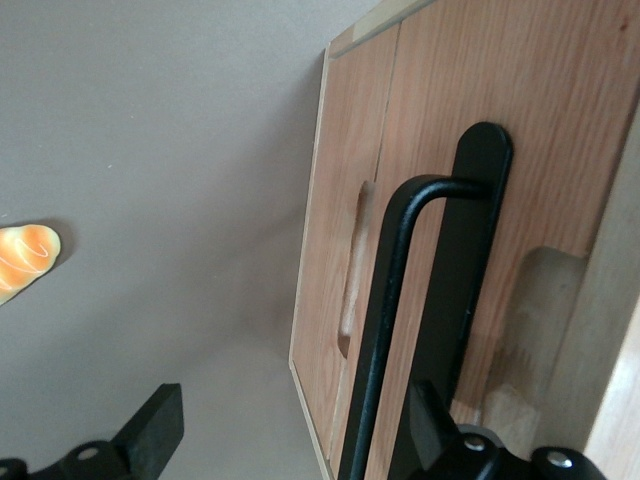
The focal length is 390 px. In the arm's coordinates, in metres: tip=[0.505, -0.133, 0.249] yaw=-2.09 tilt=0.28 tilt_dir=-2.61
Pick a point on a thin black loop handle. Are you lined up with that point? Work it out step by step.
Thin black loop handle: at (385, 330)
Spot straight below the gripper: (249, 227)
Error right in the picture ≈ 0.031 m
Error up in the picture ≈ 0.027 m, after correcting for the viewing angle (in raw pixels, the point is below the landing spot)
Picture right, in the arm's axes = (cos(yaw), sin(yaw)) = (cos(-2.09), sin(-2.09)) = (-0.496, -0.868)
Picture up, in the arm's axes = (-sin(yaw), cos(yaw)) = (0.868, -0.496)
Move = error right × picture right + error up × picture up = 0.031 × (-0.496, -0.868) + 0.027 × (0.868, -0.496) = (0.008, -0.040) m
New position = tip + move = (0.505, -0.133) + (0.008, -0.040) = (0.513, -0.173) m
Distance to move = √(0.008² + (-0.040)²) = 0.041 m
Lined up (within 0.02 m)? 0.041 ≥ 0.02, so no
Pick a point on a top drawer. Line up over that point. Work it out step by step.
Top drawer: at (440, 151)
Spot straight below the gripper: (249, 227)
Error right in the picture ≈ 0.072 m
Error up in the picture ≈ 0.087 m
Picture right, in the arm's axes = (cos(yaw), sin(yaw)) = (cos(-2.09), sin(-2.09)) = (-0.496, -0.868)
Picture up, in the arm's axes = (-sin(yaw), cos(yaw)) = (0.868, -0.496)
Move = error right × picture right + error up × picture up = 0.072 × (-0.496, -0.868) + 0.087 × (0.868, -0.496) = (0.040, -0.106) m
New position = tip + move = (0.505, -0.133) + (0.040, -0.106) = (0.545, -0.239) m
Distance to move = √(0.040² + (-0.106)²) = 0.113 m
Already lined up (within 0.02 m)? 0.113 ≥ 0.02, so no
